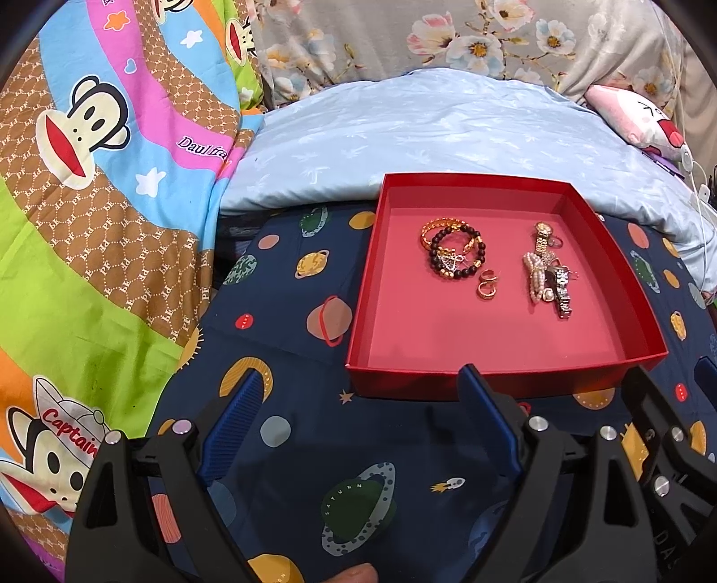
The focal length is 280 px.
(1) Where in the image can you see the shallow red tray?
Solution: <501, 385>
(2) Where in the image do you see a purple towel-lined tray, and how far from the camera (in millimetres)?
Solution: I can't spot any purple towel-lined tray.
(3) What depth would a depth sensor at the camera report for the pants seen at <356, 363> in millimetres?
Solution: No pants in view, so I can't say.
